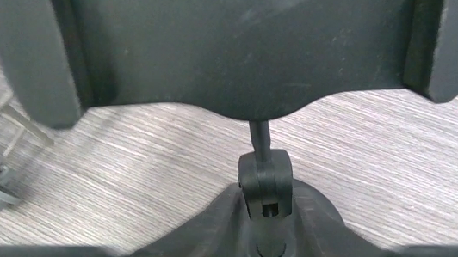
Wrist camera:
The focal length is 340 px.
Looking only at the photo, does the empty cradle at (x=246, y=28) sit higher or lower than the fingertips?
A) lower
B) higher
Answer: B
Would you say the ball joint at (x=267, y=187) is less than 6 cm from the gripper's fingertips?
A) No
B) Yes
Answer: B
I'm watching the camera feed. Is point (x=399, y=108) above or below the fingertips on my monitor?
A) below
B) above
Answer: B
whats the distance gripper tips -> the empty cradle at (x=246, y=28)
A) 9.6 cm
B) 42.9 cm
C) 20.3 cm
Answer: A
